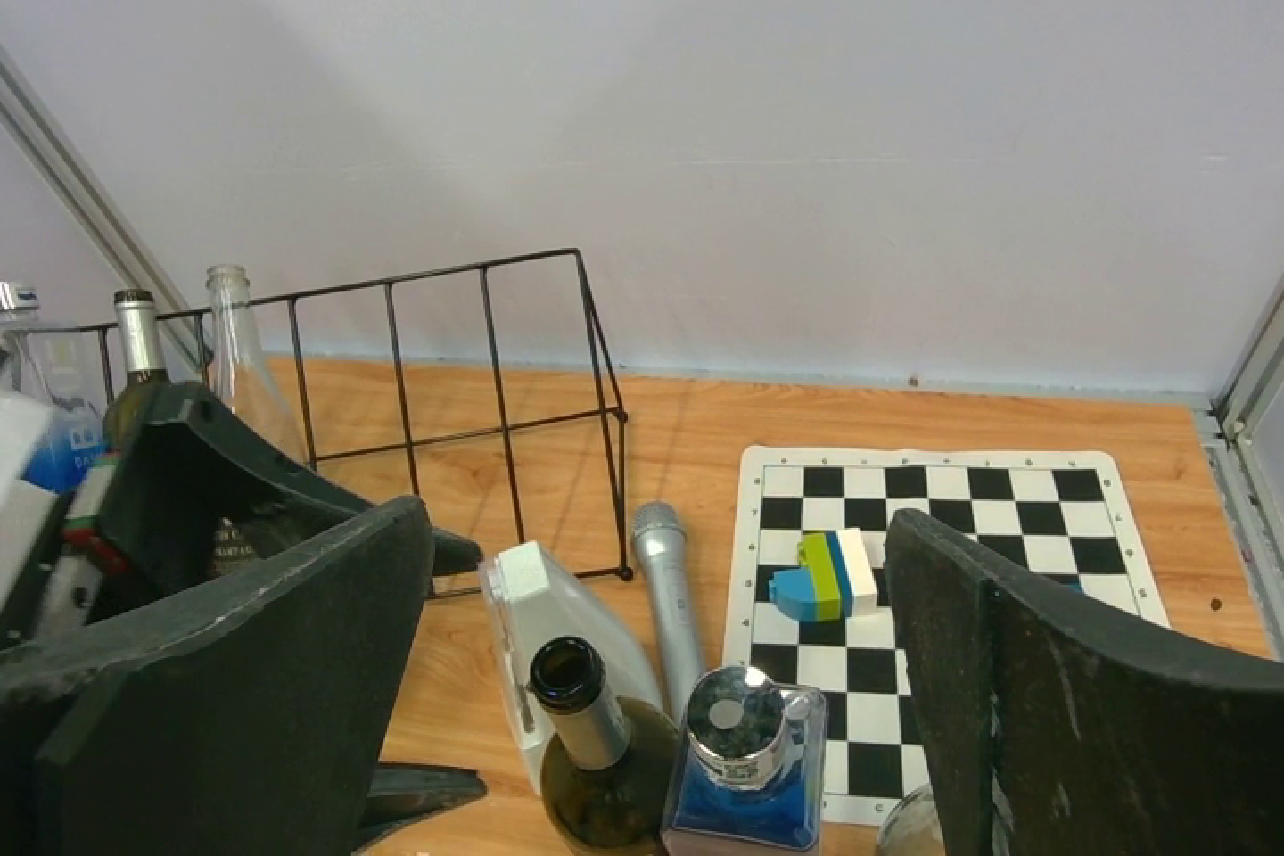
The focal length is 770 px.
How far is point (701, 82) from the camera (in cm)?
63.2
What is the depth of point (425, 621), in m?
0.657
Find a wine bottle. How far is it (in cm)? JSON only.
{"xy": [610, 757], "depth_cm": 32.8}
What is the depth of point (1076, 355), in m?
0.755
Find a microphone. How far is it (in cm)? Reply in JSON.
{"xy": [657, 526], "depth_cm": 64.5}
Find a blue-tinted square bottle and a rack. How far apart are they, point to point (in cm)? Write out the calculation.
Blue-tinted square bottle: pixel (746, 776), depth ≈ 25.4 cm
Rack: pixel (443, 277), depth ≈ 83.8 cm
Gap across the image ≈ 39.8 cm
Depth gap = 83.8 - 25.4 = 58.4 cm
Distance = sqrt(gap across the image^2 + depth gap^2) = sqrt(39.8^2 + 58.4^2) = 70.7 cm
